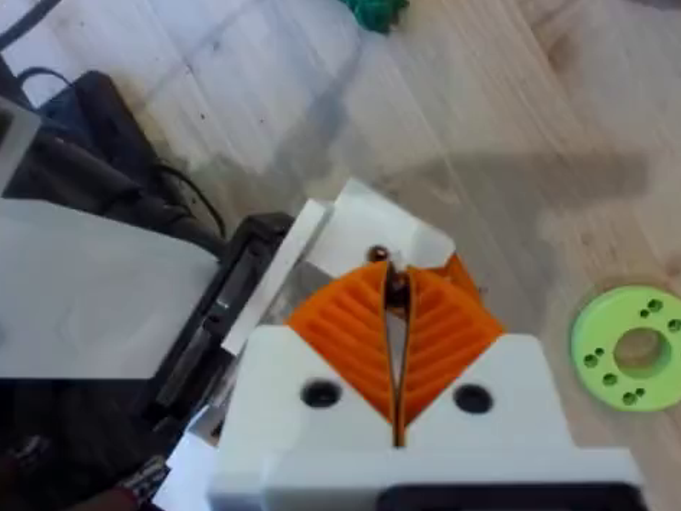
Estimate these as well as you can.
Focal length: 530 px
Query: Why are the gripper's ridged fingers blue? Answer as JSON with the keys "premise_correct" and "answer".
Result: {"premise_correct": false, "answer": "The gripper's ridged fingers are orange, not blue."}
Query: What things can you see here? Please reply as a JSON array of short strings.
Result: ["orange and white gripper", "ring with small holes", "white angular object", "black equipment", "black cable", "small dark green object", "wooden surface"]
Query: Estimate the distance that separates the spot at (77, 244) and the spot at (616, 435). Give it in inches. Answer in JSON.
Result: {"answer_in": 15.2}
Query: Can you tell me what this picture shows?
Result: A gripper with ridged orange fingers on white mounts is seen over a pale wooden surface, with a light green ring on the right and black and white equipment on the left.
